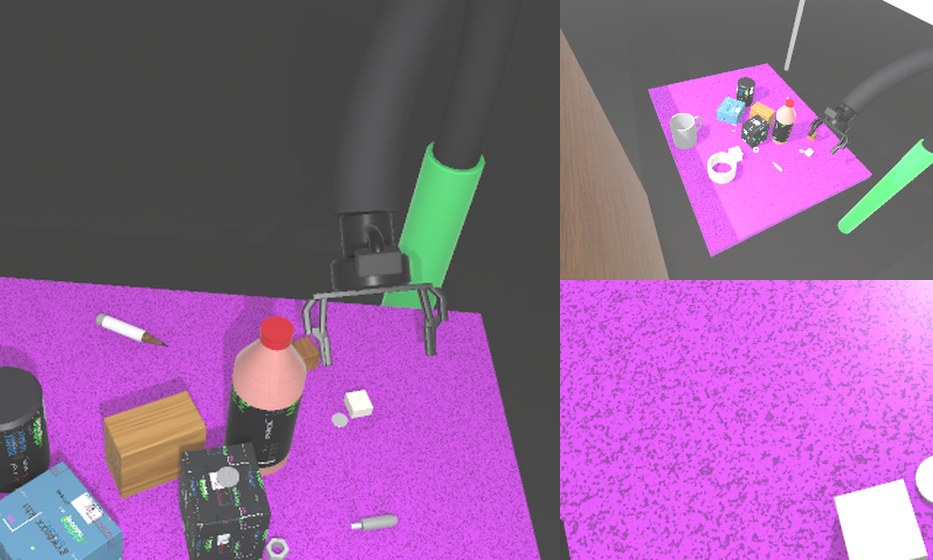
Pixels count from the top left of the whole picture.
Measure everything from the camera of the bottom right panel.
I'm trying to figure out if the spot at pixel (660, 476) or the block located at (879, 530) is closer to the camera. Which?
Answer:
The block located at (879, 530).
i need the depth for the spot at pixel (924, 462)
[mm] Say it as you would aloud.
Answer:
One hundred seventy-one millimetres.
Please verify whether the lens is less than 300 millimetres from the spot at pixel (821, 379). Reply YES or NO.
Answer:
YES.
